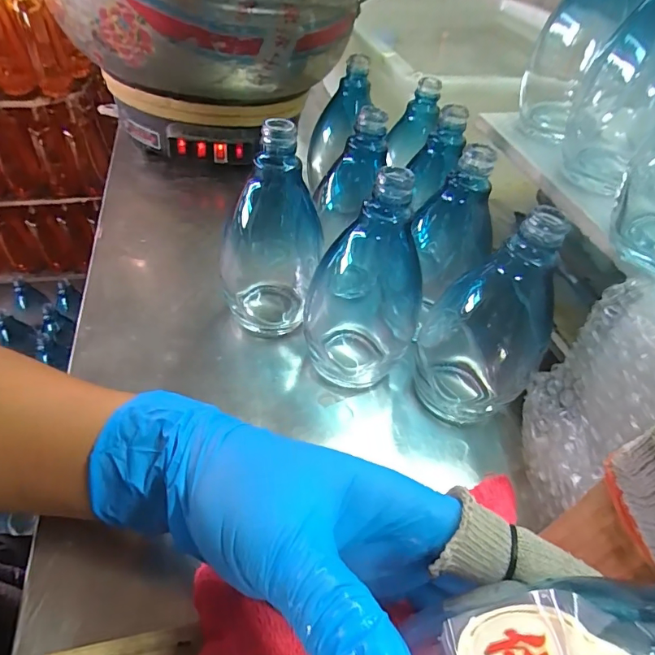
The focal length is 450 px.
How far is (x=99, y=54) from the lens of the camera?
418mm

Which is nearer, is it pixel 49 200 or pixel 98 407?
pixel 98 407

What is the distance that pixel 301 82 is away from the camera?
0.494 meters

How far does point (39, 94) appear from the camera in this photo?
2.897 feet

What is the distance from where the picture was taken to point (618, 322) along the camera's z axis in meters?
0.220

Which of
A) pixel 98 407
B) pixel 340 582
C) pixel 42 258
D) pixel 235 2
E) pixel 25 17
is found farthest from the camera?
pixel 42 258

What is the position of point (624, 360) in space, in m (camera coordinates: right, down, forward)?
(0.141, 0.016, 0.215)

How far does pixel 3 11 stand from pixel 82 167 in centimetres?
29.8

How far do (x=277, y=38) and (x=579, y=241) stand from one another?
0.319 meters

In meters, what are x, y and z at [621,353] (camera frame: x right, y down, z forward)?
(0.141, 0.013, 0.217)

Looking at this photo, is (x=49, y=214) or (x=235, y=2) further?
(x=49, y=214)

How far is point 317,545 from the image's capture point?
13.4 centimetres

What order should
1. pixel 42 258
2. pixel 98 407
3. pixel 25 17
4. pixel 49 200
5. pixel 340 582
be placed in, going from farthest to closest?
pixel 42 258 > pixel 49 200 > pixel 25 17 > pixel 98 407 > pixel 340 582

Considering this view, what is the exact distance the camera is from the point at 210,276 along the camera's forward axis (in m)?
0.388

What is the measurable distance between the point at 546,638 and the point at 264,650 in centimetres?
10.0

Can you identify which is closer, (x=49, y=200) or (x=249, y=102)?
(x=249, y=102)

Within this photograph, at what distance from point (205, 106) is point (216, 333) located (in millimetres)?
253

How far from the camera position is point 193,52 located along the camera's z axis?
0.398m

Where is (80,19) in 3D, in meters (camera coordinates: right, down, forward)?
(-0.212, -0.265, 0.389)

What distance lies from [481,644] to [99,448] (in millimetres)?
156

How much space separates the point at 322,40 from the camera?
1.487ft

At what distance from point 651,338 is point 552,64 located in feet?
0.873

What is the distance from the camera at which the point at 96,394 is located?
8.37 inches
